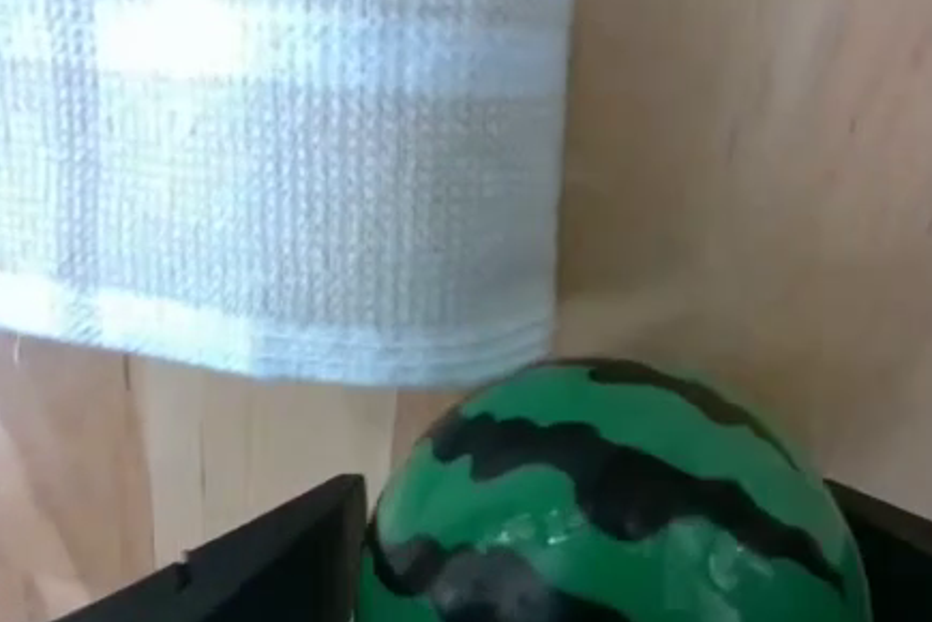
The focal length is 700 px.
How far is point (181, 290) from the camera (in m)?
0.080
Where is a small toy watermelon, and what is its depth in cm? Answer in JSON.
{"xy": [615, 610], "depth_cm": 6.4}
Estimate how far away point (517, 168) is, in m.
0.075
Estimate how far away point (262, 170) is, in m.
0.074
